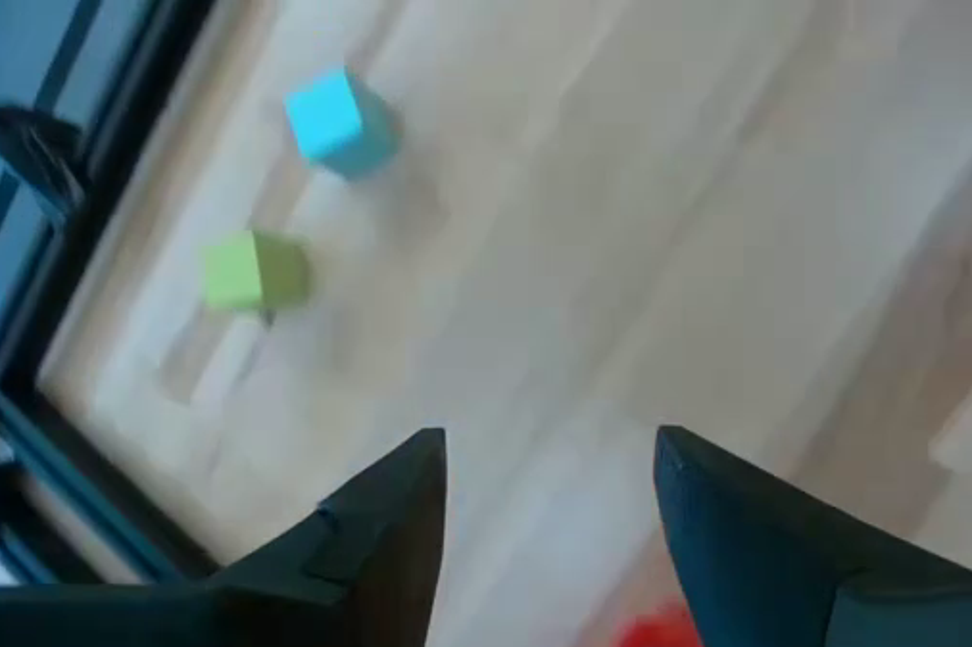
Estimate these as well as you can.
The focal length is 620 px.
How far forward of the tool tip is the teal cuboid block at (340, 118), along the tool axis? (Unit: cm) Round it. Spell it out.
Seventeen centimetres

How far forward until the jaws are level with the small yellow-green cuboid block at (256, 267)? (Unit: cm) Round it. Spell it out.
Sixteen centimetres

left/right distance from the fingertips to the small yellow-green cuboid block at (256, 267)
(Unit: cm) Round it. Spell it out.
Left eleven centimetres

